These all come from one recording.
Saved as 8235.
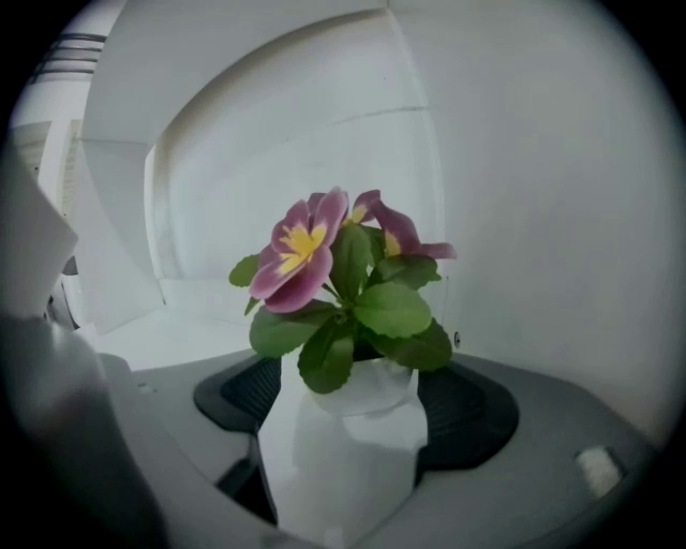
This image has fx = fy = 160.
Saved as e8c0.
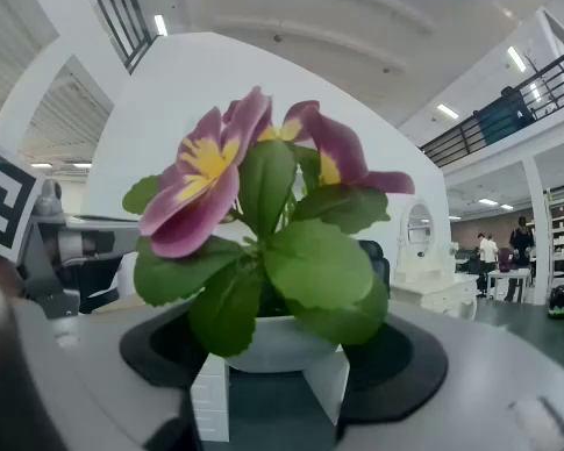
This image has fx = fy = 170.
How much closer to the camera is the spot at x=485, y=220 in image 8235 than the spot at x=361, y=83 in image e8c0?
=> 338.2 centimeters.
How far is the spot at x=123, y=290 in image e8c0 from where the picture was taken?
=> 80.5 centimeters.
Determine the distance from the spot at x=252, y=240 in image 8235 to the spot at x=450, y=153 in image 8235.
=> 28.2 centimeters.
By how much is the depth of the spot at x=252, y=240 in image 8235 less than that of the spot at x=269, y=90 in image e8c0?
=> 114.2 centimeters.
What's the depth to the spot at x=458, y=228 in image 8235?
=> 13.8 centimeters.
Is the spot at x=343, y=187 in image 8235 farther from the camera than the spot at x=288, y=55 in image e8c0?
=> No.
